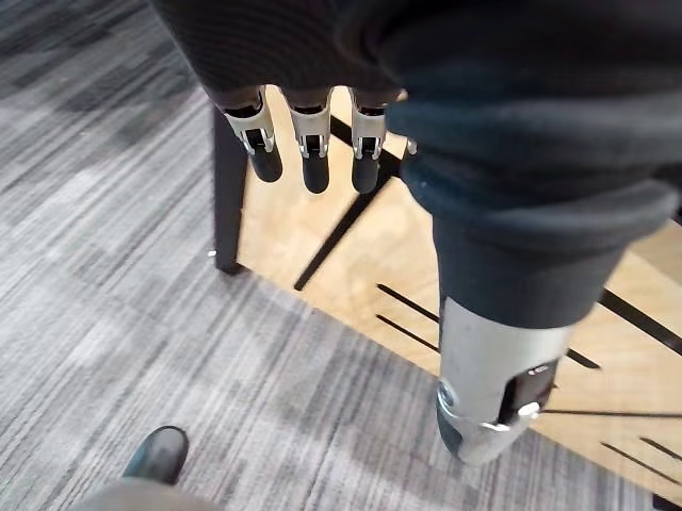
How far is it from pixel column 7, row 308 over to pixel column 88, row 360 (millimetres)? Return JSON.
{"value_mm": 149}
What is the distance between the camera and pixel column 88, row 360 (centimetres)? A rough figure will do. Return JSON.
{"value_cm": 51}
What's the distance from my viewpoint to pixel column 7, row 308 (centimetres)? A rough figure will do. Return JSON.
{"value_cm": 50}
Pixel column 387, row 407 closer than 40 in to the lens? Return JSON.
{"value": true}
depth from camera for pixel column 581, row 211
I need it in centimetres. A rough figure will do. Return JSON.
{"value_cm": 6}
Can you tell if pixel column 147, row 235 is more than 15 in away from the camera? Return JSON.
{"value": true}
